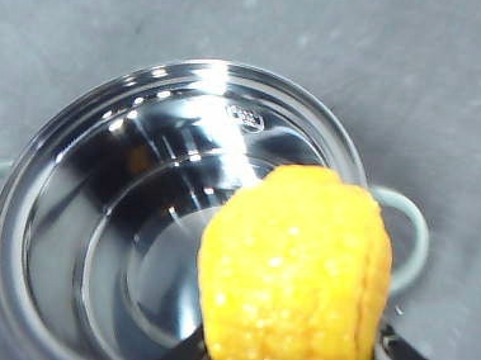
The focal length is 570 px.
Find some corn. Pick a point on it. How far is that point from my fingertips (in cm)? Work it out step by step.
Where the fingertips would meet: pixel (292, 335), depth ≈ 13.4 cm
Corn: pixel (296, 251), depth ≈ 10.3 cm
Forward = object depth - fingertip depth = 10.3 - 13.4 = -3.1 cm
Right of the fingertips ≈ 0.1 cm
Down from the fingertips ≈ -2.1 cm
Distance = √(forward² + right² + down²) = √((-3.1)² + 0.1² + (-2.1)²) = 3.7 cm
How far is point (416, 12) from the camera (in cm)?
57.9
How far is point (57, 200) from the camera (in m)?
0.393
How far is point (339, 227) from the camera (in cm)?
10.8
